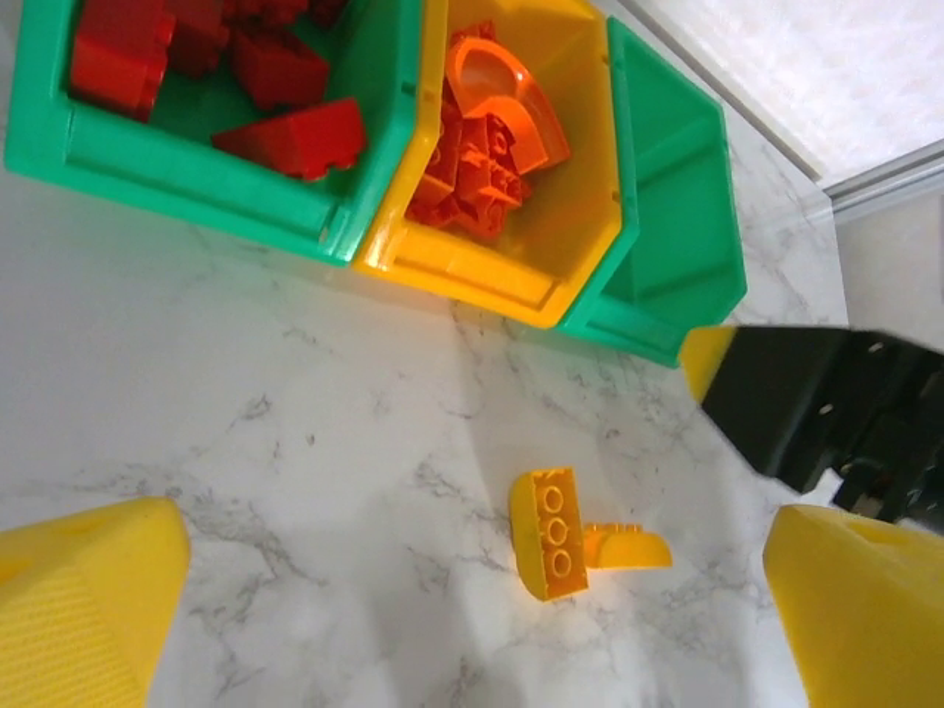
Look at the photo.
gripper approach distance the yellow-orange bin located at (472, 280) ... 0.192 metres
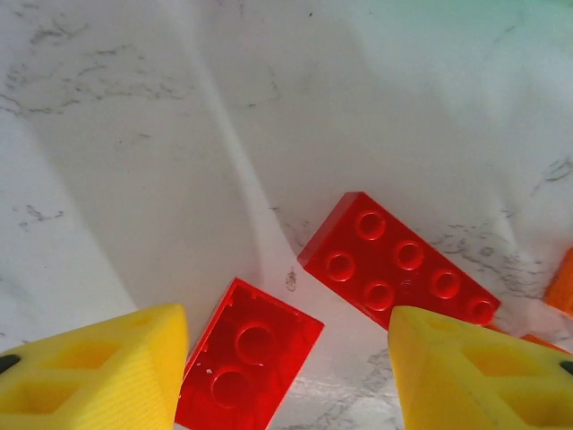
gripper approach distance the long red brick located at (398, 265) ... 0.021 metres
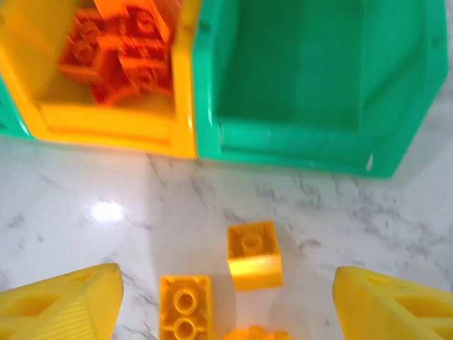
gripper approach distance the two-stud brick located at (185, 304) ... 0.053 metres
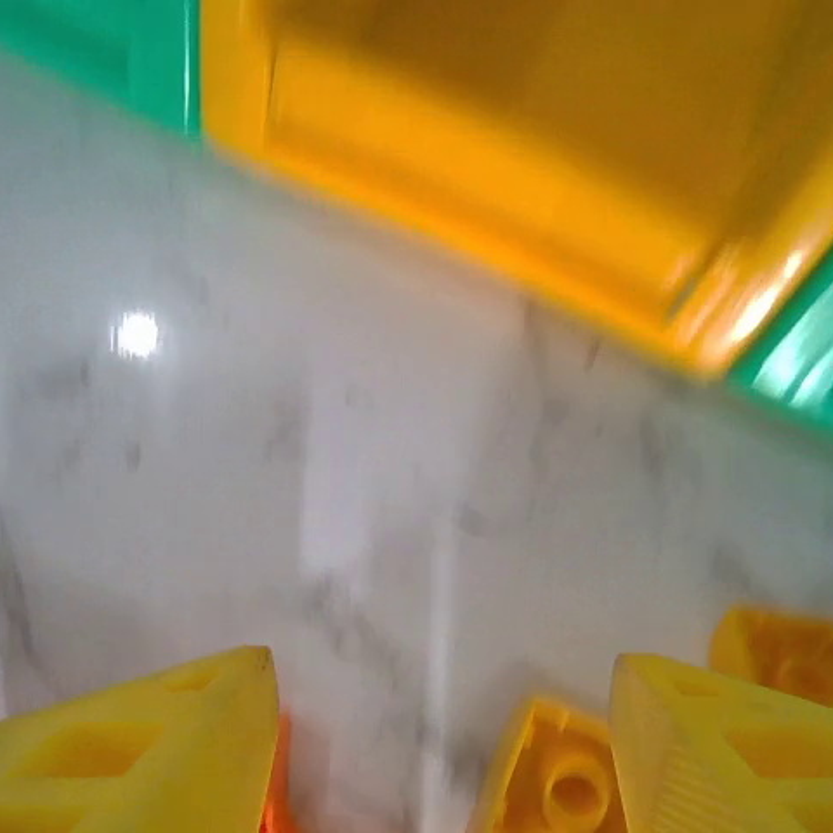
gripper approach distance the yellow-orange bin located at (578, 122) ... 0.117 metres
